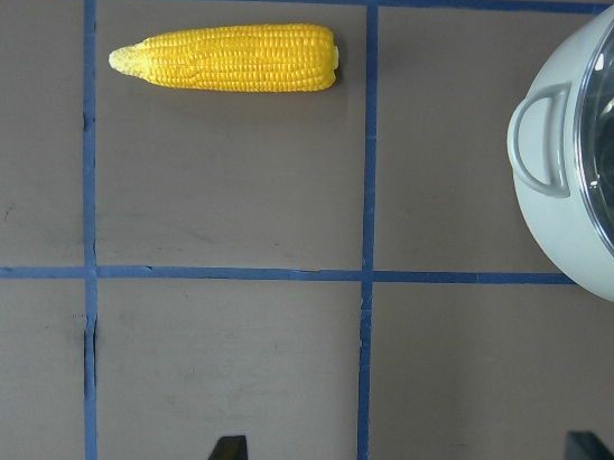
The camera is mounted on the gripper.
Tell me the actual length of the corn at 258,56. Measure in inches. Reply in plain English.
The object referred to as the corn at 258,56 is roughly 7.3 inches long.

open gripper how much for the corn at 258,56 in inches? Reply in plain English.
Width-wise, the corn at 258,56 comes in at 1.9 inches.

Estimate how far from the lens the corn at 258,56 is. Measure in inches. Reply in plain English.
Looking through the camera, the corn at 258,56 is about 15.8 inches away.

